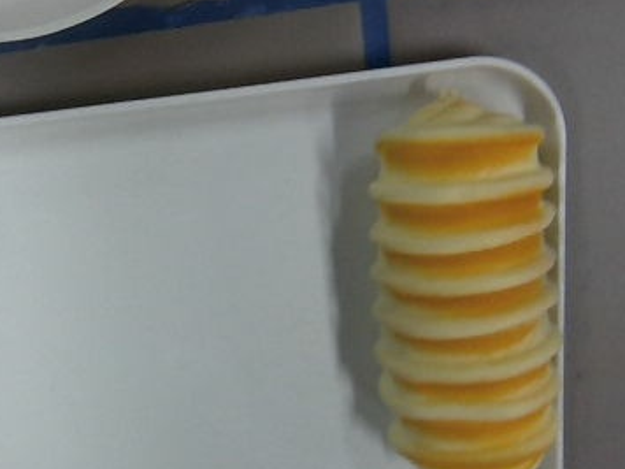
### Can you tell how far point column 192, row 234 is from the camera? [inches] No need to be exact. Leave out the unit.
12

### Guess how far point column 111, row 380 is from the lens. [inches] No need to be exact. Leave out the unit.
13

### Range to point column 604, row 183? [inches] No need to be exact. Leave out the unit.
13

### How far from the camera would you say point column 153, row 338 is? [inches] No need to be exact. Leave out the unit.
13

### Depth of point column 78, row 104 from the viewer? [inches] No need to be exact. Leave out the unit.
12

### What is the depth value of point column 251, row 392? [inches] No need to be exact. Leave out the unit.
13

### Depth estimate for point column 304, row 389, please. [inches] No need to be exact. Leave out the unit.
14

